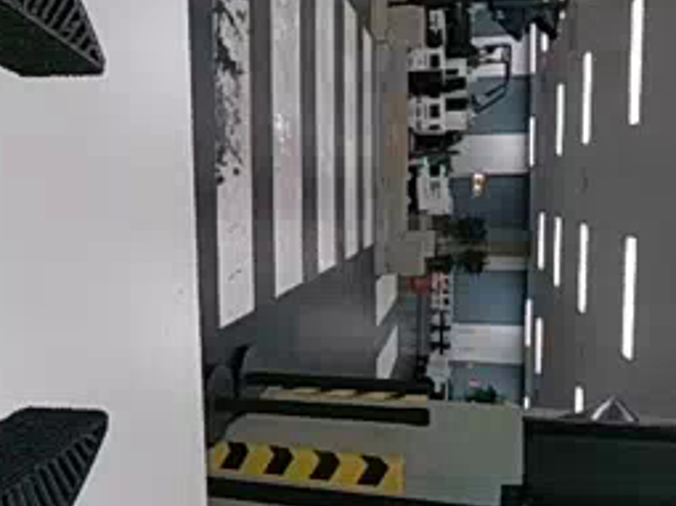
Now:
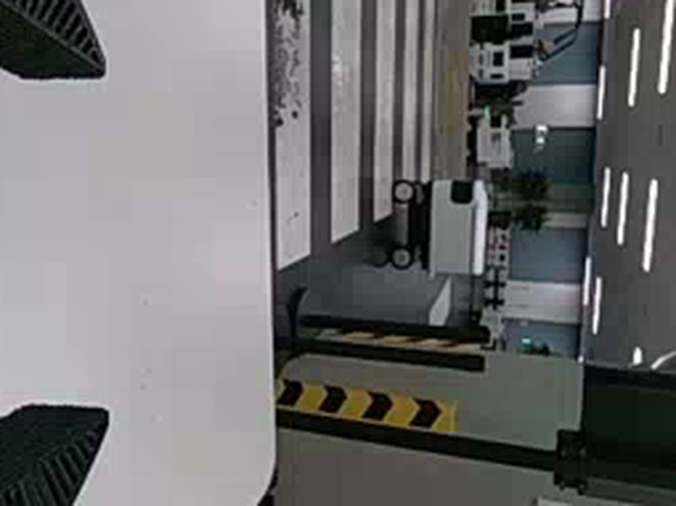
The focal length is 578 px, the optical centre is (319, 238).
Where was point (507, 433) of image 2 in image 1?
[455, 487]
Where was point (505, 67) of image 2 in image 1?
[441, 119]
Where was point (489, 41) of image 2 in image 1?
[425, 94]
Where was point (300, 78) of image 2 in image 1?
[241, 135]
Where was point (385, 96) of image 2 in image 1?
[326, 150]
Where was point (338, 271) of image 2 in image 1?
[284, 325]
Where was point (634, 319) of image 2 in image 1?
[573, 360]
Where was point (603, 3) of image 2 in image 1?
[529, 60]
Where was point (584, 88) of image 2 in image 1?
[516, 137]
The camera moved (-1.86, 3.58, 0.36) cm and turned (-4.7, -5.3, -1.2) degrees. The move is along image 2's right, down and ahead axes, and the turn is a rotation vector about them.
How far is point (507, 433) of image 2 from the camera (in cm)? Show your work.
In image 1: (455, 487)
Lens distortion: small
Corrected for the turn = (455, 487) rotated by (4.7, 5.3, 1.2) degrees = (503, 441)
Disparity in y = 441 − 433 = 8 px, too small to triangulate
Depth ≈ 211.4 cm
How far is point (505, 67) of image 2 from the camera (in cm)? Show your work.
In image 1: (441, 119)
Lens distortion: small
Corrected for the turn = (441, 119) rotated by (4.7, 5.3, 1.2) degrees = (504, 68)
Disparity in x = 504 − 505 = -1 px, too small to triangulate
Depth ≈ 863.7 cm
